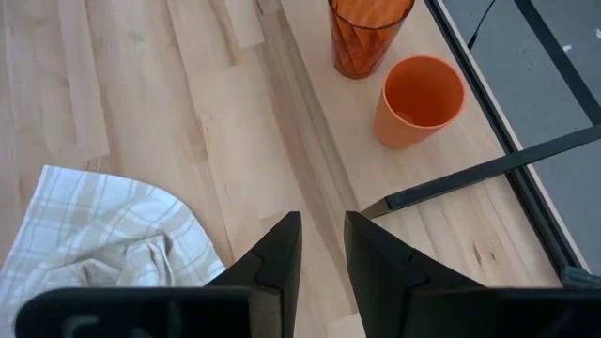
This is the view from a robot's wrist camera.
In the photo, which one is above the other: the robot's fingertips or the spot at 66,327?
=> In the photo, the robot's fingertips are above the spot at 66,327.
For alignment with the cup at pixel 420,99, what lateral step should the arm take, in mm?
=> 130 millimeters to the right.
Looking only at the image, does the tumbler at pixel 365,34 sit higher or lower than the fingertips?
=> The tumbler at pixel 365,34 is higher in the image.
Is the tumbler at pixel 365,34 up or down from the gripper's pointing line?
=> The gripper should go up.
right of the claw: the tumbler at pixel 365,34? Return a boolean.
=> True
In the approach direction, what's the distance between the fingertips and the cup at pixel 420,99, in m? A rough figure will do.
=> Around 0.27 meters forward.
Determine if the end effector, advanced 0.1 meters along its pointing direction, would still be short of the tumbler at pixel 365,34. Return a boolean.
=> True
